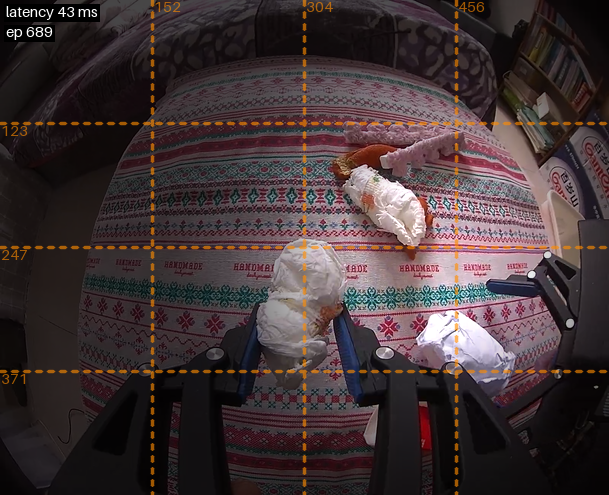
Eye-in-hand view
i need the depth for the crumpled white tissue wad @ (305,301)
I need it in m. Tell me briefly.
I'd estimate 0.094 m.
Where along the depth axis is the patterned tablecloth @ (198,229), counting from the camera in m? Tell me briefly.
Estimated at 0.205 m.
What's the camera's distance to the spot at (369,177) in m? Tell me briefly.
It's roughly 0.187 m from the lens.
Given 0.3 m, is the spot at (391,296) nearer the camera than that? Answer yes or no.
Yes
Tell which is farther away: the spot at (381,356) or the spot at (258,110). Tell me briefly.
the spot at (258,110)
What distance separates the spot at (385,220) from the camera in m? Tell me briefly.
Depth: 0.167 m.
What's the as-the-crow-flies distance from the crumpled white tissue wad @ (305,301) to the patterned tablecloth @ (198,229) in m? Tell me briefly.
Best guess: 0.153 m.
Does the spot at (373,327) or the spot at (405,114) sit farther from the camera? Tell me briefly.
The spot at (405,114), by depth.
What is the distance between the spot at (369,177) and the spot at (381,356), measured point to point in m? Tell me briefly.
That's roughly 0.154 m.
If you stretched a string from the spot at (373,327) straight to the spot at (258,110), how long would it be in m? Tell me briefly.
roughly 0.262 m
